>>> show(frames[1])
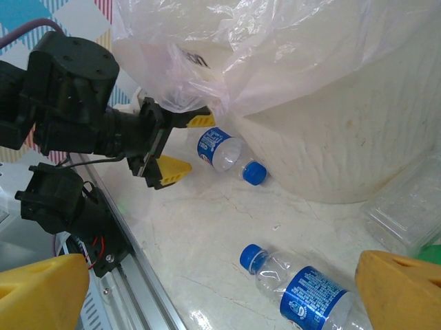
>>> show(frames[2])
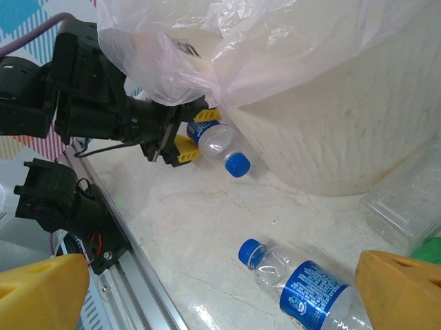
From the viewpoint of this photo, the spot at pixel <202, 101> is 35.4 centimetres away.
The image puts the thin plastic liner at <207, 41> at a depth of 15.3 centimetres.
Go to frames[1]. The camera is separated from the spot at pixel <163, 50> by 18.8 centimetres.
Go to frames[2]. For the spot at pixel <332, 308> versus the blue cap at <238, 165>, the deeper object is the blue cap at <238, 165>.
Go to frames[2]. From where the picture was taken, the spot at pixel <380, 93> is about 18.2 centimetres away.
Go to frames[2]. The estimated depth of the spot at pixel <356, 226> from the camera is 29.4 centimetres.
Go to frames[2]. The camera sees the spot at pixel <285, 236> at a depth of 32.4 centimetres.
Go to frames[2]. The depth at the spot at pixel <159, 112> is 33.8 centimetres.
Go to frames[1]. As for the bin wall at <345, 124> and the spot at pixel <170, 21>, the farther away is the bin wall at <345, 124>.
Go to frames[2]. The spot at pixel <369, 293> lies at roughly 8.6 centimetres from the camera.
